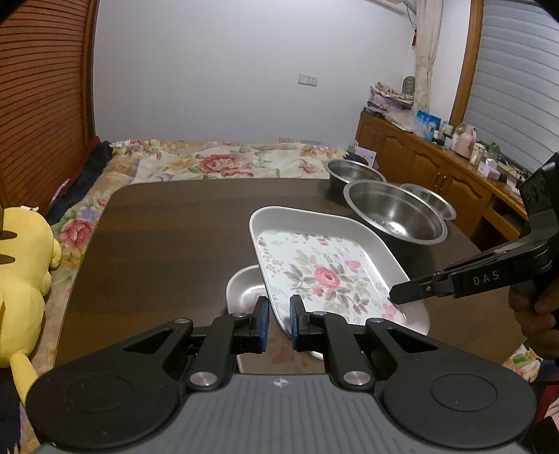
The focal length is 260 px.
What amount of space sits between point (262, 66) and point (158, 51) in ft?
2.877

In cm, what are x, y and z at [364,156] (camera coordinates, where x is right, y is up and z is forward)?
(73.6, 75.7, 214.9)

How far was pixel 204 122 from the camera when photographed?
1.956 meters

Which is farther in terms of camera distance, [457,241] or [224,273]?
[457,241]

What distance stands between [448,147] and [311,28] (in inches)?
58.15

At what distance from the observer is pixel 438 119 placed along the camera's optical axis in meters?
1.674

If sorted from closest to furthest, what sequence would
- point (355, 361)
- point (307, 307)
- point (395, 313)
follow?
point (355, 361) < point (307, 307) < point (395, 313)

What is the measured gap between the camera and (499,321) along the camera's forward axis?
0.278 metres

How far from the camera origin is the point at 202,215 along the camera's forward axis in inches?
14.78

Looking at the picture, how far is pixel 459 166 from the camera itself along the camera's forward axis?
1265mm

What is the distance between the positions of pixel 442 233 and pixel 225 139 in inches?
83.25

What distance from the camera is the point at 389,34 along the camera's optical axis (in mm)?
1711

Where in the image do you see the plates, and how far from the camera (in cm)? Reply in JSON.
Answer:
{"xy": [245, 292], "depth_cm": 23.7}

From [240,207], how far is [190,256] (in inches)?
5.28

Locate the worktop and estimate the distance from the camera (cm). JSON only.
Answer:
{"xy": [168, 238], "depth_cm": 32.4}

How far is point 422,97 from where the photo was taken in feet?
5.808

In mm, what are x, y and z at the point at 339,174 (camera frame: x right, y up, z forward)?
(124, 146, 540)

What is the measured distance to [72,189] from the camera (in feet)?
2.408

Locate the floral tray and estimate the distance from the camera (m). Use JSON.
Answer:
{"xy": [327, 276], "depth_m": 0.203}

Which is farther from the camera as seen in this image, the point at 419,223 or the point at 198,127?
the point at 198,127
